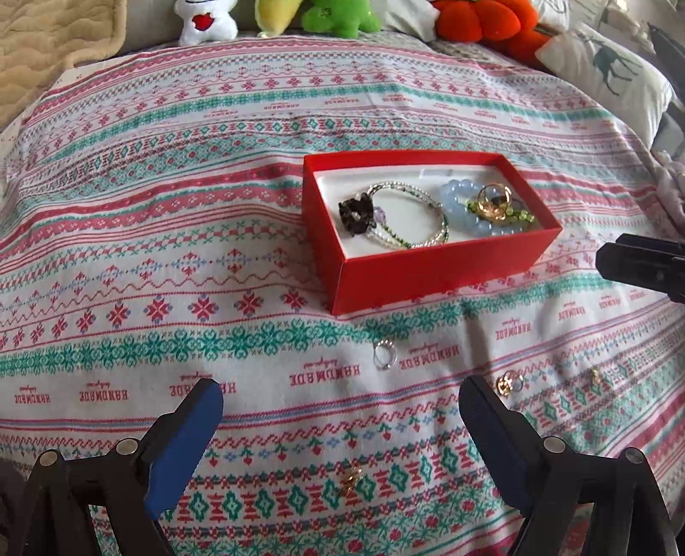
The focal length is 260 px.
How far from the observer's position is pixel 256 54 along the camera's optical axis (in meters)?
0.327

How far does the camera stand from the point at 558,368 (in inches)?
7.18

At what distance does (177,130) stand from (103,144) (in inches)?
4.41

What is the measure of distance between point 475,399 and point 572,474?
0.151 ft

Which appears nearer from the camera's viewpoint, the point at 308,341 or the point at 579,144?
the point at 308,341

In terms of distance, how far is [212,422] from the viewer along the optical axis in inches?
3.79

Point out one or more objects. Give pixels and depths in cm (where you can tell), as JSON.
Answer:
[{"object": "gold earring", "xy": [595, 377], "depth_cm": 17.6}, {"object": "red box", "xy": [445, 274], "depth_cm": 18.9}, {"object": "clear bead bracelet", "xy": [413, 214]}, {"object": "gold ring", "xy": [495, 201]}, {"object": "blue bead bracelet", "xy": [460, 195]}, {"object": "silver ring", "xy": [384, 354]}]

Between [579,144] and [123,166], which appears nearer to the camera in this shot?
[123,166]

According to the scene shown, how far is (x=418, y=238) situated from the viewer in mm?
193

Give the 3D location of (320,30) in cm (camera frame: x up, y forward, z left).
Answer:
(50.3, 45.5, 4.3)

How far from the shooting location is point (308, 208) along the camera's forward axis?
0.205 m

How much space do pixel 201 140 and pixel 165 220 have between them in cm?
9.7

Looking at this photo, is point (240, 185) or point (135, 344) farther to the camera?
point (240, 185)

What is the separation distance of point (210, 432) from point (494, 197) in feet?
0.768

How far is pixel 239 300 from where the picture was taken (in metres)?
0.175

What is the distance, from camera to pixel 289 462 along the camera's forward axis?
0.455 ft

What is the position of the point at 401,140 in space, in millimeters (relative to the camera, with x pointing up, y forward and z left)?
(147, 284, -60)

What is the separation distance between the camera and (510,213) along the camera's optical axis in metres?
0.201
